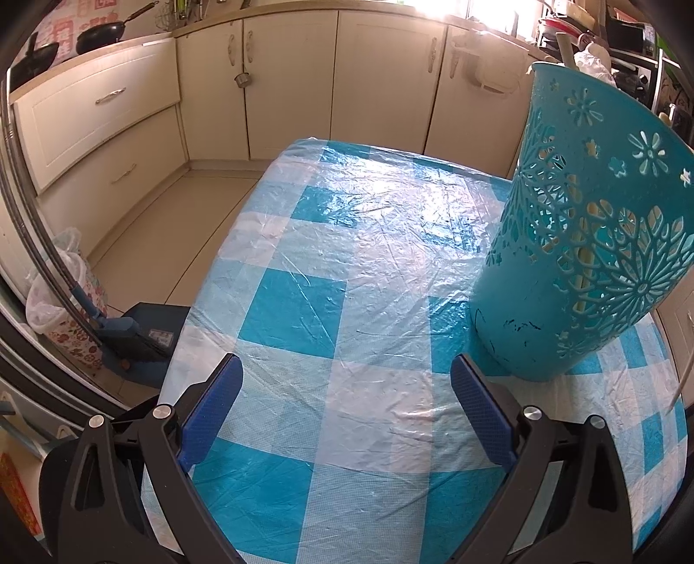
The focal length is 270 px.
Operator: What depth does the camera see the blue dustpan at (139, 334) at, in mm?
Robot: 338 mm.
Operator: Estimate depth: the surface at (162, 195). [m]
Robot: 0.982 m.
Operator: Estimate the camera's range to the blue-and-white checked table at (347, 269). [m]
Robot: 0.182 m.
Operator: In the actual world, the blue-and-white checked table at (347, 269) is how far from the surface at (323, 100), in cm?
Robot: 92.2 cm.
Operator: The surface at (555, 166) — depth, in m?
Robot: 0.075 m.
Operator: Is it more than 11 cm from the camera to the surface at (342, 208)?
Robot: Yes.
